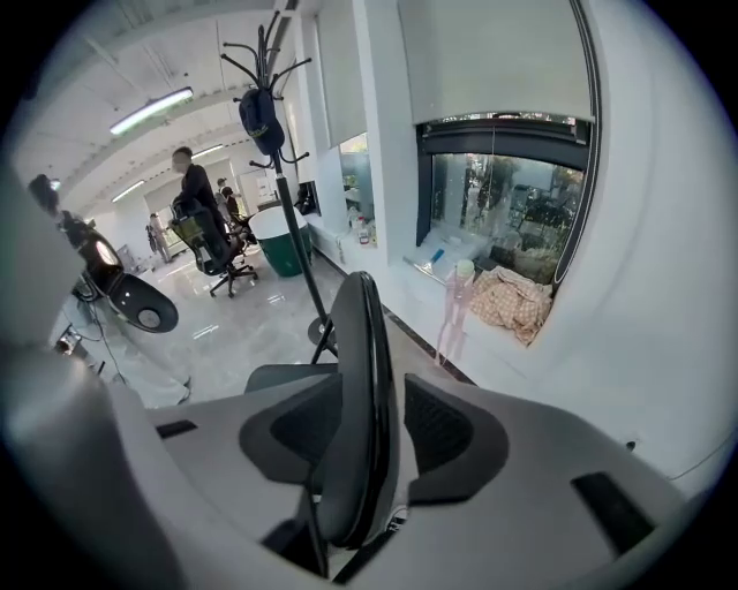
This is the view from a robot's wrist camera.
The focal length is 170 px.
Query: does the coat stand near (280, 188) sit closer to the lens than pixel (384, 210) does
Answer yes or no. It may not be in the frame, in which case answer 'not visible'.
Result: Yes
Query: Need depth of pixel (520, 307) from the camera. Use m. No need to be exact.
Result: 0.5
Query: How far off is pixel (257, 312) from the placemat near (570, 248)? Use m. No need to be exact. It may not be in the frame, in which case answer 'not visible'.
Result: not visible
